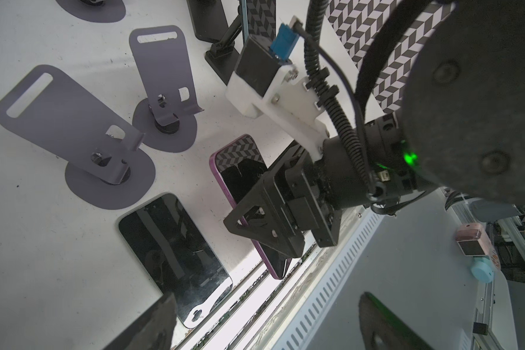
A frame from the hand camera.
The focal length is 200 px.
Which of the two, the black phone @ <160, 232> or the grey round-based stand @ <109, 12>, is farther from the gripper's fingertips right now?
The grey round-based stand.
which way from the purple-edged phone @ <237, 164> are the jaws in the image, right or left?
Right.
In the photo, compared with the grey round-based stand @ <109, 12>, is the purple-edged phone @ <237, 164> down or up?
Down.
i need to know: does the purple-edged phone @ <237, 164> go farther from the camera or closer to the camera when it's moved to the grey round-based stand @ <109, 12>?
Farther.
